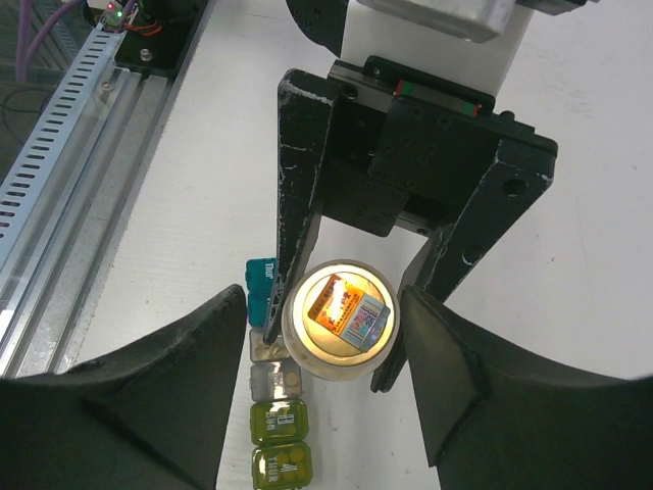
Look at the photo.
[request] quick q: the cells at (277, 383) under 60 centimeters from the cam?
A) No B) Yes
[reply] B
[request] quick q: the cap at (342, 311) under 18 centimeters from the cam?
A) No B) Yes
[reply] B
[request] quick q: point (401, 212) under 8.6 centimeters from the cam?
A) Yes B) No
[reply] B
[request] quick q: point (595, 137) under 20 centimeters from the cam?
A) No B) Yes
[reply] A
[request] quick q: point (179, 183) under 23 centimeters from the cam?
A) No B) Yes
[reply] A
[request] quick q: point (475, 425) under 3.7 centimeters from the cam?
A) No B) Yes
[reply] A
